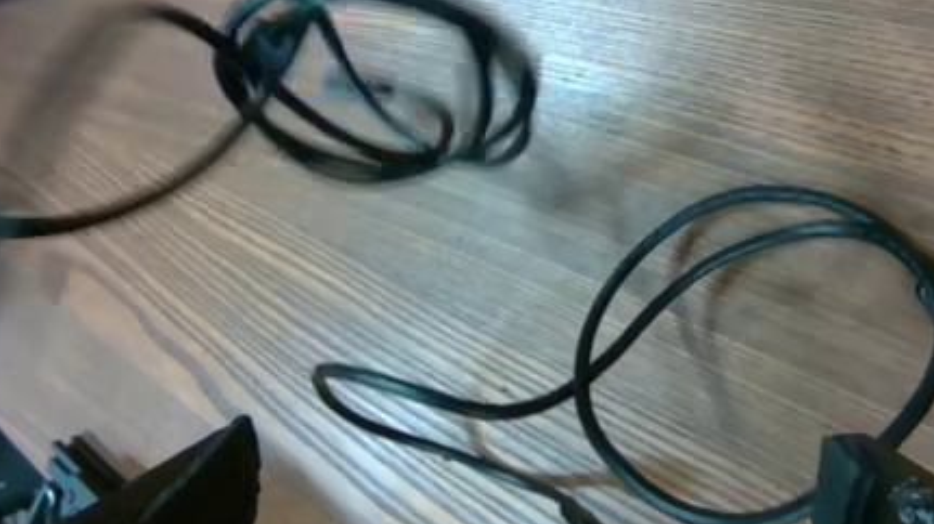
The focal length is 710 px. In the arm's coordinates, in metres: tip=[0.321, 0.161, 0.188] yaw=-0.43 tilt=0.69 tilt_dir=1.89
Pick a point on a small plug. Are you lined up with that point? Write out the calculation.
Small plug: at (581, 520)
Going straight down, the gripper lands at: (805, 327)
Error right in the image ≈ -0.097 m
Error up in the image ≈ -0.093 m
Image right, in the arm's axes = (cos(yaw), sin(yaw)) = (cos(-0.43), sin(-0.43)) = (0.909, -0.417)
Image up, in the arm's axes = (-sin(yaw), cos(yaw)) = (0.417, 0.909)
Move = error right × image right + error up × image up = -0.097 × (0.909, -0.417) + (-0.093) × (0.417, 0.909) = (-0.127, -0.044) m
Target = tip + move = (0.321, 0.161) + (-0.127, -0.044) = (0.194, 0.117) m
Distance to move = √((-0.127)² + (-0.044)²) = 0.134 m
Lined up (within 0.02 m)? 0.134 ≥ 0.02, so no
